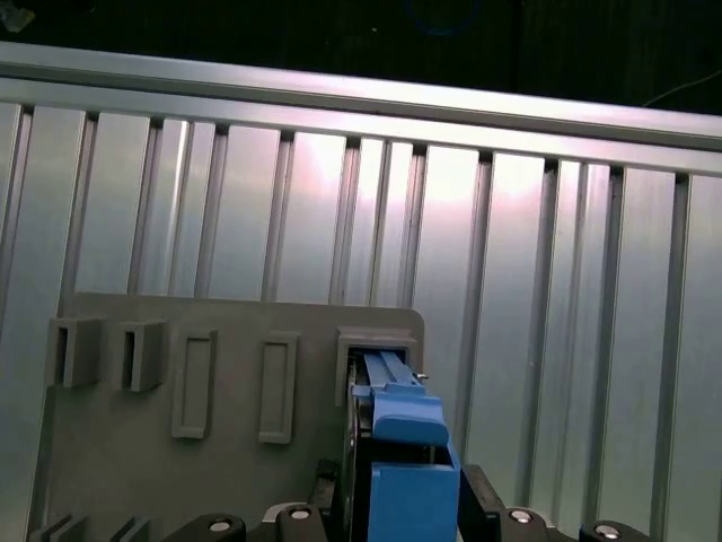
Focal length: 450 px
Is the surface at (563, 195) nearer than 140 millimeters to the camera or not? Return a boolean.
false
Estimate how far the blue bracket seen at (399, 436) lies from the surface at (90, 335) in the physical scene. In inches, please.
8.1 inches
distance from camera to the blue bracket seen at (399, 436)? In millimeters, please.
105 millimeters
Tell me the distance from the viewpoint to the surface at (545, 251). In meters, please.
0.265 meters
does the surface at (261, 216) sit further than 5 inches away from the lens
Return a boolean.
true
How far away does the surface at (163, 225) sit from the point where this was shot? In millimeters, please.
259 millimeters
